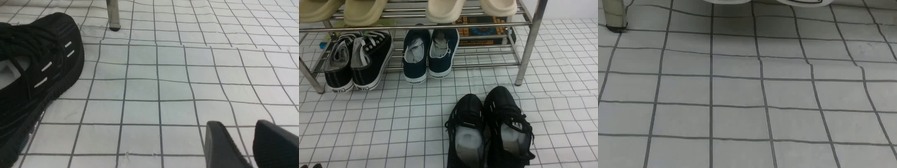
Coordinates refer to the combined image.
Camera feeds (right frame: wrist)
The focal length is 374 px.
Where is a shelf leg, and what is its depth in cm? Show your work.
Position in the image: (615, 10)
Opposite edges: (603, 8), (623, 4)
Span in the image = √((623 - 603)² + (8 - 4)²) = 20 px
Real span ≈ 2.2 cm
Distance from the camera = focal length · real span / span in the image = 374 · 2.2 / 20 = 41.1 cm
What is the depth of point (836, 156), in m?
0.30
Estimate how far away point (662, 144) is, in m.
0.31
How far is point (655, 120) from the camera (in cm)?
32.9
